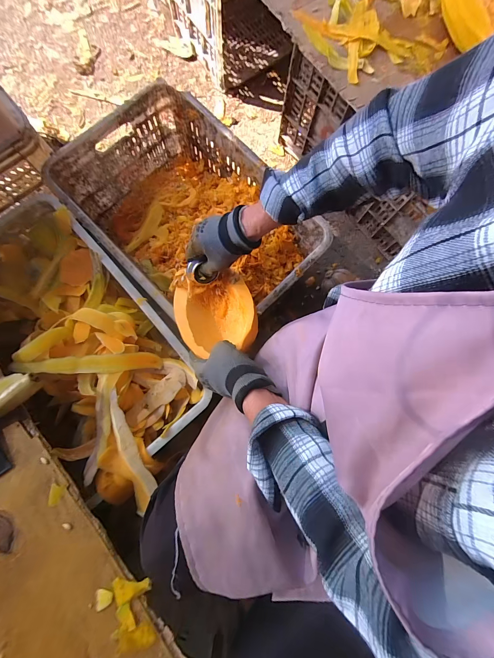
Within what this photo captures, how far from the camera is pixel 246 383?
348 mm

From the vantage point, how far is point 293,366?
0.371 metres

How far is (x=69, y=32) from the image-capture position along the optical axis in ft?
3.038

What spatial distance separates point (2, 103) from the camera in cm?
53.3

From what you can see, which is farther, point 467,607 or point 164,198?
point 164,198

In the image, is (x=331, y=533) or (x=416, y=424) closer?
(x=416, y=424)

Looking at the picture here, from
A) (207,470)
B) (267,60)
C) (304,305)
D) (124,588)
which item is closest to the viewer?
(207,470)

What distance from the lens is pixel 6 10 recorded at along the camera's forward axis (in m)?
0.923

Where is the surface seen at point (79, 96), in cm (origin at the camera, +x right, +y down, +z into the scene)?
(-51.1, -70.8, 86.9)

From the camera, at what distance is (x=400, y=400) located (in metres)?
0.176

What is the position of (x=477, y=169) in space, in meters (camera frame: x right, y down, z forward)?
(0.139, -0.096, 0.172)

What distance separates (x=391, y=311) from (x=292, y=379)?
214mm

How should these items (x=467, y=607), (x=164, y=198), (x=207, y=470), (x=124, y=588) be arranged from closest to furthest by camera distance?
(x=467, y=607), (x=207, y=470), (x=124, y=588), (x=164, y=198)

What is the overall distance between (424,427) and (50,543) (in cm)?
48.7

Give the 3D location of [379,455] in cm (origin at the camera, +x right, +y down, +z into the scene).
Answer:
(9.5, 9.0, 20.3)

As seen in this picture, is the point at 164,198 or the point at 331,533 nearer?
the point at 331,533

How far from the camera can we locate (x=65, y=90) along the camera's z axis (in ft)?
2.875

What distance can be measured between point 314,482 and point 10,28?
1514mm

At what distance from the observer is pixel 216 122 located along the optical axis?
1.921 feet

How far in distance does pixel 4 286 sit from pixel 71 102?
26.18 inches

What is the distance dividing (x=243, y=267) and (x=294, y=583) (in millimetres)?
500

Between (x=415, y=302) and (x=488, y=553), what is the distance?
0.384ft

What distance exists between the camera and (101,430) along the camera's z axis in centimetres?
48.9
